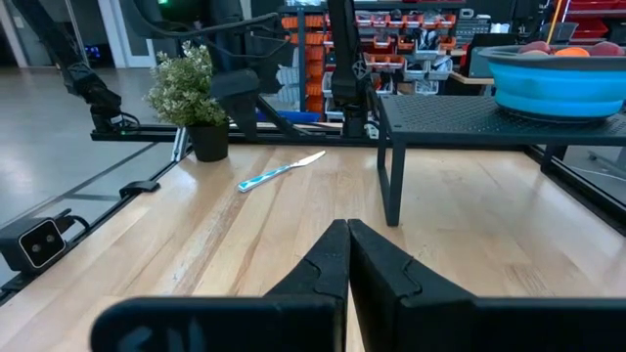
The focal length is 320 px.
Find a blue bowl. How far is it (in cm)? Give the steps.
Location: (559, 87)
Opposite edges: (548, 119), (555, 56)
Apparent span = sqrt((555 - 548)**2 + (119 - 56)**2) = 63 px
Real span ~ 7.8 cm
Distance = focal length * real span / apparent span = 320 * 7.8 / 63 = 39.6 cm
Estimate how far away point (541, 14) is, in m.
3.75
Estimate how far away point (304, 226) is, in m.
0.44
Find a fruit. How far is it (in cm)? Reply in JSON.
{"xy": [604, 48], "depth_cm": 41.7}
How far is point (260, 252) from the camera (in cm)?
38.7
